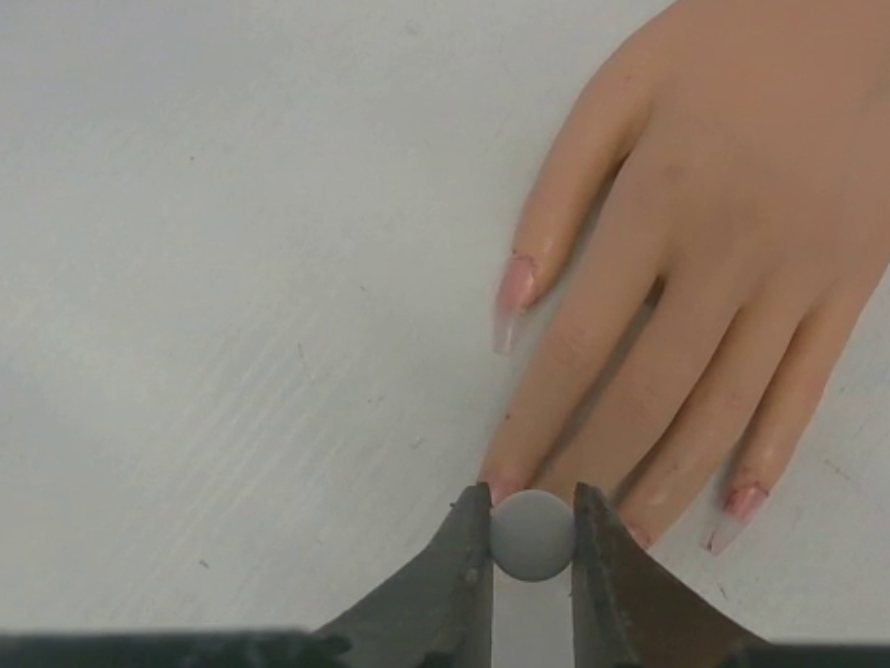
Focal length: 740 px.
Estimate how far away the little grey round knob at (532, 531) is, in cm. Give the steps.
True size: about 1.5 cm
Edge pixels: (532, 490), (532, 581)
Size in the image = 581 - 490 = 91 px
Depth = focal length * true size / size in the image = 740 * 1.5 / 91 = 12.2 cm
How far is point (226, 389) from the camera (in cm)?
19.2
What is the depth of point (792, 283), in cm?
16.8
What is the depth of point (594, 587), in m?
0.10
